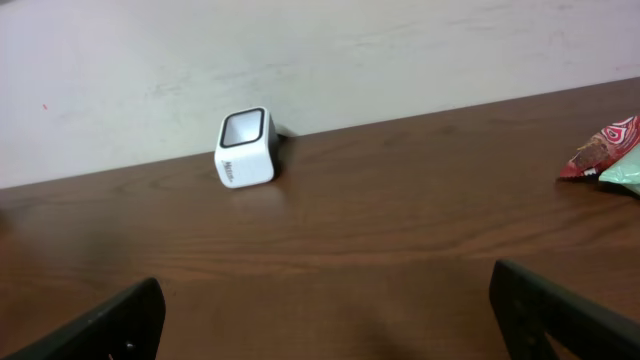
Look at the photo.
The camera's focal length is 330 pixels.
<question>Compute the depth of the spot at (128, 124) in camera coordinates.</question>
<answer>About 65.5 cm.</answer>
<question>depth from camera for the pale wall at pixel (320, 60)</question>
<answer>About 53.5 cm.</answer>
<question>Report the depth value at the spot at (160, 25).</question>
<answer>About 54.4 cm.</answer>
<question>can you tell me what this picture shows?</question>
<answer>a brown wooden surface against a pale wall, with a small white object with a dark-rimmed square face near the back, part of a red packet and a light green one at the right edge, and two dark gripper fingers at the bottom corners.</answer>
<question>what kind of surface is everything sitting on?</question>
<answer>a brown wood-look tabletop</answer>
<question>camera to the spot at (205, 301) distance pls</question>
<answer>About 32.7 cm.</answer>
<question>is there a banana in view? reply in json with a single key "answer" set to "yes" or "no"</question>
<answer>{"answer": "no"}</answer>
